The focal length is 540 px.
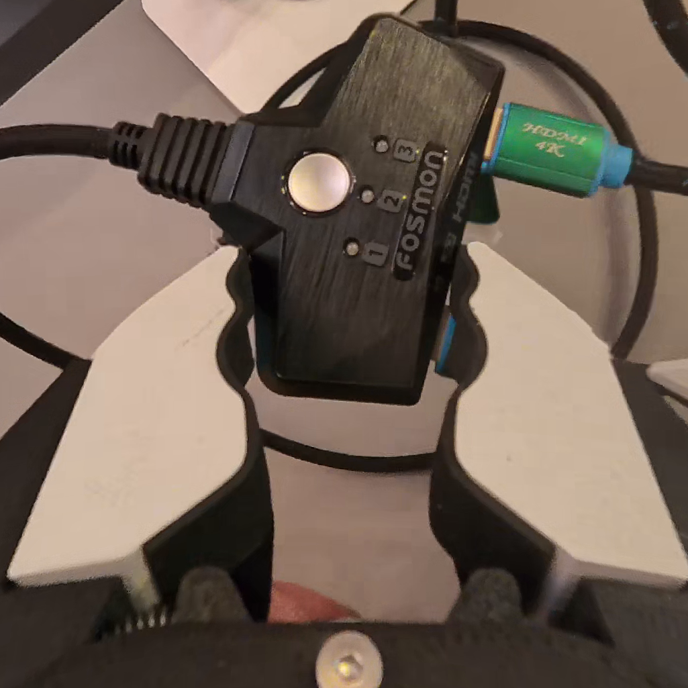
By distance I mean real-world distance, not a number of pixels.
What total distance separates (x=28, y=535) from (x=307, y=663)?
37 mm

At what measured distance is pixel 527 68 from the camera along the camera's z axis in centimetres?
29.3

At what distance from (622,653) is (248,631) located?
0.120 feet

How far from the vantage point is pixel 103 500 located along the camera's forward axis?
7.1 cm

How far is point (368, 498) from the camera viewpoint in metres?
0.282

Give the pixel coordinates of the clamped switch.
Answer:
[364, 214]

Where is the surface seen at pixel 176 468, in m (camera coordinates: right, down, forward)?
(-0.022, 0.016, 0.074)

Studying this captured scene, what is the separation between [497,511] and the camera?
0.068 metres

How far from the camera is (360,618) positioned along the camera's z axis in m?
0.275

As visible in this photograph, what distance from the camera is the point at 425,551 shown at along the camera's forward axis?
0.892 ft

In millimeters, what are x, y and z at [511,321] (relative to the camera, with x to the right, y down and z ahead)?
(30, -4, 98)

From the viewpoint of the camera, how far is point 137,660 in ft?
0.174

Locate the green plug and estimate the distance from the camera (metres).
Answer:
[546, 148], 0.127 metres

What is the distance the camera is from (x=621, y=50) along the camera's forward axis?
0.924 ft

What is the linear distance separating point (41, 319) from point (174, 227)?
4.11 inches
